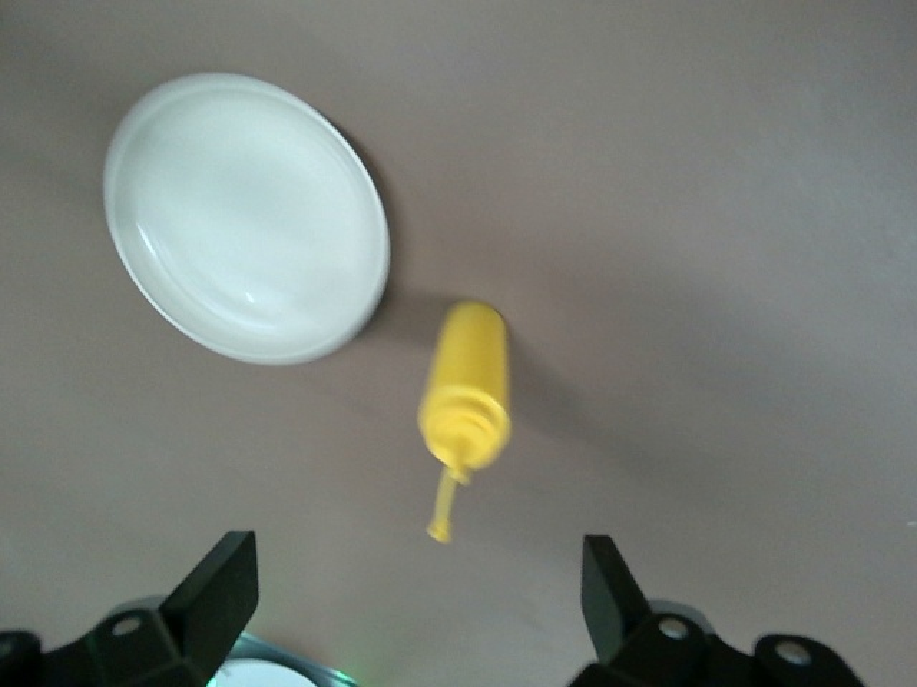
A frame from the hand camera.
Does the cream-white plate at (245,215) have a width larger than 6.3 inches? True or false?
true

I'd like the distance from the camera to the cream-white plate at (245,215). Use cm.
39.9 centimeters

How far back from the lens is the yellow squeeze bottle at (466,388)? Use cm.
30.6 centimeters

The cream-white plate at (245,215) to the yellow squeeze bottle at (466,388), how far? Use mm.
218 millimeters

